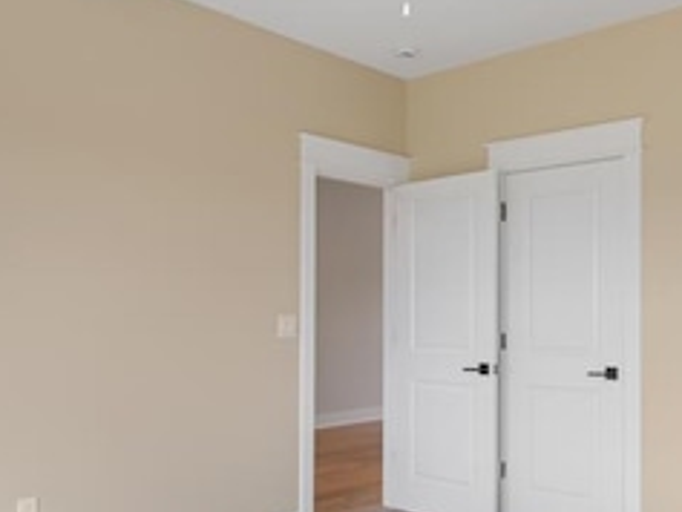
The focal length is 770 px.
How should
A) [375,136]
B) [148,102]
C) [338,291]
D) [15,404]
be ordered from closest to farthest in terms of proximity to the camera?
[15,404], [148,102], [375,136], [338,291]

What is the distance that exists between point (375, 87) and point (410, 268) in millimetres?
1126

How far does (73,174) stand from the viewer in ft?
11.1

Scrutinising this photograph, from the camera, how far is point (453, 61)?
4.69 m

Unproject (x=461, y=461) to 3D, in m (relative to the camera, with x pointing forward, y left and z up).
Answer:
(4.40, -0.71, -1.21)

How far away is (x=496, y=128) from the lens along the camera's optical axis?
4551 mm

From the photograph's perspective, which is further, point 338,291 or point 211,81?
point 338,291

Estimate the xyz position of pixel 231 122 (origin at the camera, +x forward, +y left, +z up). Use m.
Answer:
(4.01, 0.55, 0.66)

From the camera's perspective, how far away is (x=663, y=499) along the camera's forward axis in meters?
3.70

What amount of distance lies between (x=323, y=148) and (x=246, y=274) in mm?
923

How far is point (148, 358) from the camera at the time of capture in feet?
11.7

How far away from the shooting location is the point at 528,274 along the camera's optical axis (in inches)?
171

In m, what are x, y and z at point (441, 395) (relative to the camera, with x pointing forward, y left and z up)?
(4.56, -0.60, -0.85)

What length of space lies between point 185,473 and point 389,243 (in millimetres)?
1986

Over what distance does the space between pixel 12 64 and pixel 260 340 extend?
5.63 ft

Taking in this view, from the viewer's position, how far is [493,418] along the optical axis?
4271mm

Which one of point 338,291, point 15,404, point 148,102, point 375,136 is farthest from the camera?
point 338,291

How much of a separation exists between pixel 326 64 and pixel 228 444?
220 centimetres

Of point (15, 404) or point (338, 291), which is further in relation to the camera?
point (338, 291)

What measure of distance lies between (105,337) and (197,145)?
1051 millimetres

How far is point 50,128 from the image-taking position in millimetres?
3325

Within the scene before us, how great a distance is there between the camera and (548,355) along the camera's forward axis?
423cm

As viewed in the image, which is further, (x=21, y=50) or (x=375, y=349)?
(x=375, y=349)
